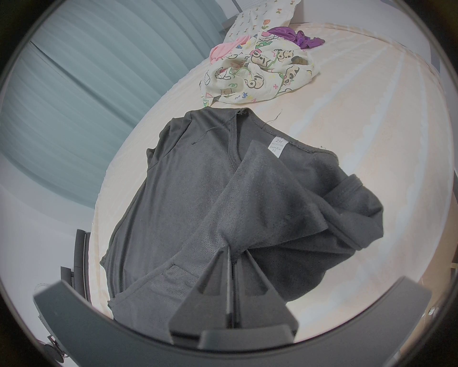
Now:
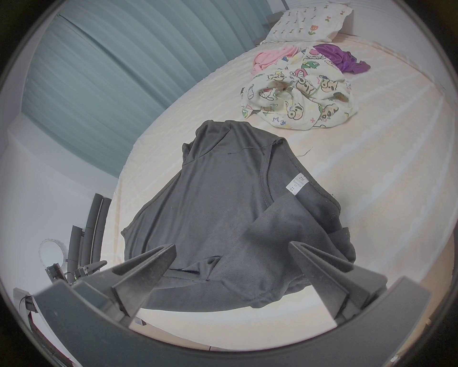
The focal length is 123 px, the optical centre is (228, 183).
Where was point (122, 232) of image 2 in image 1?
[101, 262]
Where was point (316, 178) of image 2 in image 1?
[295, 137]
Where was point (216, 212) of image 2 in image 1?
[187, 210]
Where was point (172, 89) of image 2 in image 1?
[137, 107]
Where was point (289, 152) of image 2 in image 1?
[258, 120]
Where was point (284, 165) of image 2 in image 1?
[256, 135]
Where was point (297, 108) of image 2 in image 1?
[256, 77]
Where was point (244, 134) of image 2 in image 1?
[205, 119]
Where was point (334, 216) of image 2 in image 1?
[334, 169]
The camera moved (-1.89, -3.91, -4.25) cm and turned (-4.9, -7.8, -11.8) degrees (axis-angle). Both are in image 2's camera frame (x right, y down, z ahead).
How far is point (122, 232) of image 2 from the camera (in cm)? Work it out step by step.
In image 1: (101, 262)
Lens distortion: too large to triangulate
Estimated depth ≈ 37.8 cm
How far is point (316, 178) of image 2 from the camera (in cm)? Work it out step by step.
In image 1: (295, 137)
Lens distortion: too large to triangulate
Estimated depth ≈ 15.8 cm
